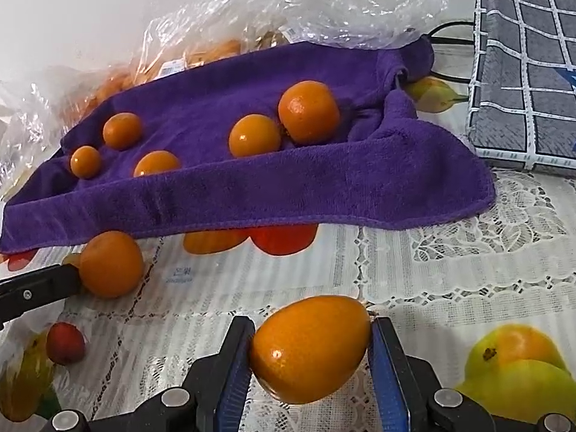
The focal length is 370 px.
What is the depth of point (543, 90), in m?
0.207
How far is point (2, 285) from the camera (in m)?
0.135
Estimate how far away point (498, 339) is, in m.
0.126
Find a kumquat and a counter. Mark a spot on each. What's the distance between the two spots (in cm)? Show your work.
Kumquat: pixel (310, 348), depth ≈ 10.2 cm
Counter: pixel (515, 279), depth ≈ 14.1 cm
Difference in the image plane ≈ 8.8 cm
Depth difference = 14.1 − 10.2 = 3.9 cm
Straight-line distance = √(difference in the image plane² + depth difference²) = √(8.8² + 3.9²) = 9.6 cm
